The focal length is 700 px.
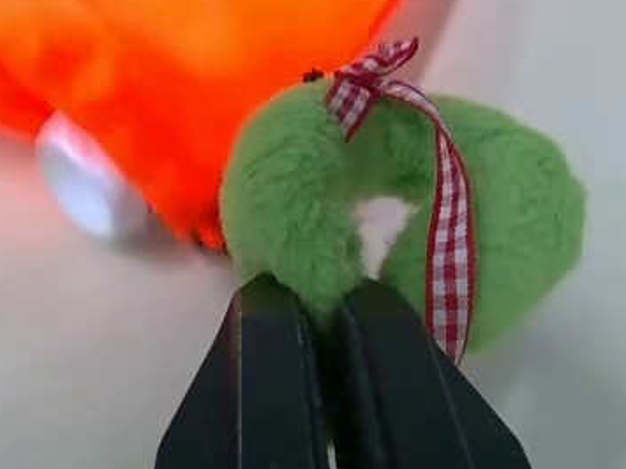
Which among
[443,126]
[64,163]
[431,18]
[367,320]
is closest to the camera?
[367,320]

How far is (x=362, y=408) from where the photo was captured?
6.8 cm

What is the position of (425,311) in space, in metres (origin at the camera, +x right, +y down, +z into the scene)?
(0.015, 0.011, 0.098)

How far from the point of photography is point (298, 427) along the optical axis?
0.063 meters

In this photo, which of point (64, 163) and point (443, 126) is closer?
point (443, 126)

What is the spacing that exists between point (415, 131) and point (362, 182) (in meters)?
0.011

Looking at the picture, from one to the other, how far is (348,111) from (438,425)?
0.050 meters

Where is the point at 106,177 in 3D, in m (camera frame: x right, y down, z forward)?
(-0.051, -0.014, 0.168)

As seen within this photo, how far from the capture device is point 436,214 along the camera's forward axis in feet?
0.329

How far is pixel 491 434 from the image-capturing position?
66mm

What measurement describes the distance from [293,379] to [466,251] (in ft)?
0.129

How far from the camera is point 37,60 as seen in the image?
0.560 ft

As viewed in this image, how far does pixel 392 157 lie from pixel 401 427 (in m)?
0.050

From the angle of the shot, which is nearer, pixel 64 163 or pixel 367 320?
pixel 367 320

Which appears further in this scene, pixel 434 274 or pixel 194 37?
pixel 194 37

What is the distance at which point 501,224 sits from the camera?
0.332 feet

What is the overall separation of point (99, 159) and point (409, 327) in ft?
0.372

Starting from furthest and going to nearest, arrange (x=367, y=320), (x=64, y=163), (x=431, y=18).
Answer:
(x=431, y=18) → (x=64, y=163) → (x=367, y=320)

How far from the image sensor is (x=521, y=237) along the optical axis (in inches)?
3.98

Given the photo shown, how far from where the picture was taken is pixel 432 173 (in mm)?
105

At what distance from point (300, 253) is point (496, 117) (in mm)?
44

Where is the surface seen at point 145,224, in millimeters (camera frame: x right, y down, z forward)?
(-45, -3, 185)

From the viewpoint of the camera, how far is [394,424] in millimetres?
65
